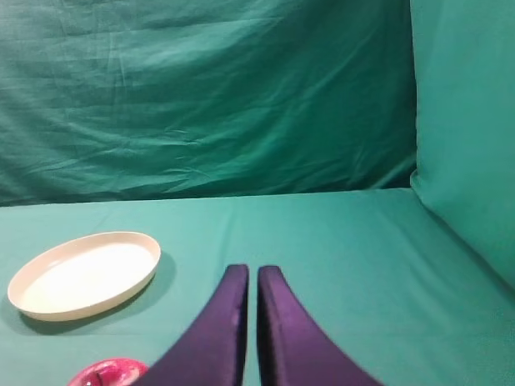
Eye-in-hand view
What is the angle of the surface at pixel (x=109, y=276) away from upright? 88 degrees
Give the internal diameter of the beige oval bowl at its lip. 17 cm
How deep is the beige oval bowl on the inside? 2 cm
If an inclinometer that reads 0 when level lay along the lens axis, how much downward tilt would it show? 23 degrees
